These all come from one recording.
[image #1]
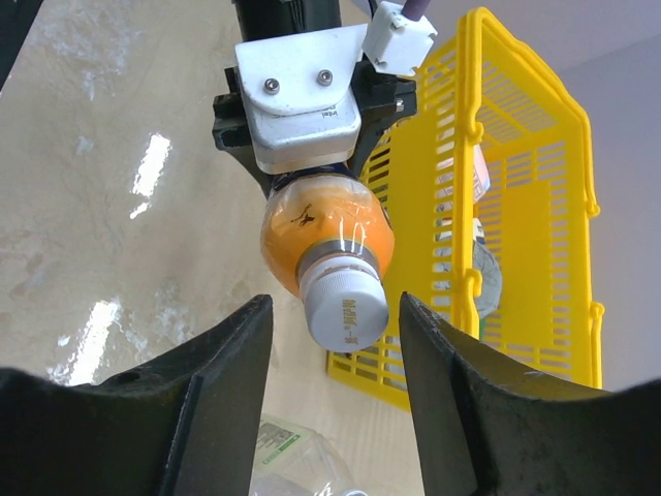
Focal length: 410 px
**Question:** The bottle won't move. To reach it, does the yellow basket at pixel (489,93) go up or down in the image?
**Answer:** down

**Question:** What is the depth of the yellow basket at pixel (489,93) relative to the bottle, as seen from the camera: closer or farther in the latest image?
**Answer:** farther

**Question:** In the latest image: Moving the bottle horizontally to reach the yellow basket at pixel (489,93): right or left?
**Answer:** right

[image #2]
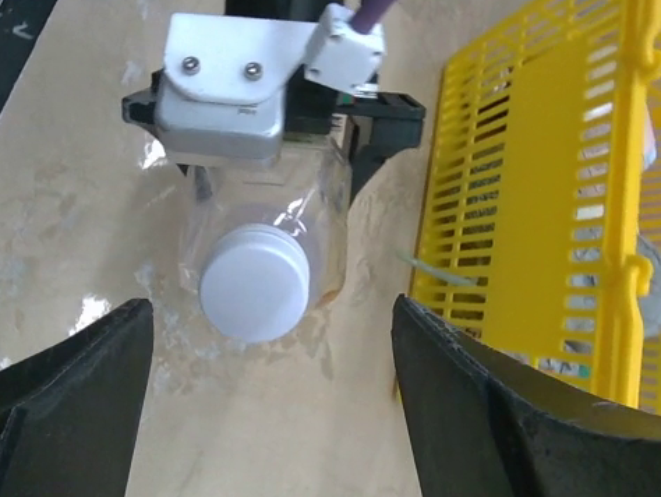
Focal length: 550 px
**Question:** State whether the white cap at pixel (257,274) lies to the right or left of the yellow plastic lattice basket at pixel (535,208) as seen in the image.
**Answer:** left

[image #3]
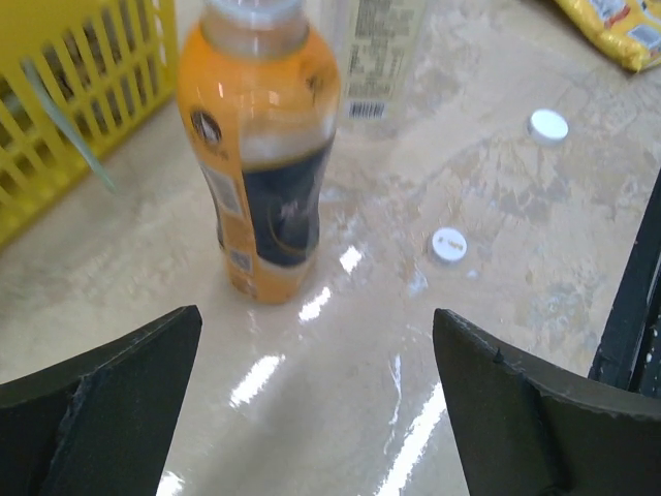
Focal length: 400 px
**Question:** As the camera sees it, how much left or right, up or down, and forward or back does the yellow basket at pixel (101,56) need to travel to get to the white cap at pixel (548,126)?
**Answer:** right by 367 mm; down by 5 mm; forward by 135 mm

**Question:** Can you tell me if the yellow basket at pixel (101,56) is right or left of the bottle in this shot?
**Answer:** left

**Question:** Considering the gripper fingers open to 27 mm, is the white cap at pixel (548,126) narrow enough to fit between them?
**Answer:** no

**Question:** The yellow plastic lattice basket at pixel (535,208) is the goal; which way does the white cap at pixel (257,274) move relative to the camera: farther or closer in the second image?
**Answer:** farther

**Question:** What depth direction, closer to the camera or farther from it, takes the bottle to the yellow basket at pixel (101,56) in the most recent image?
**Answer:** farther

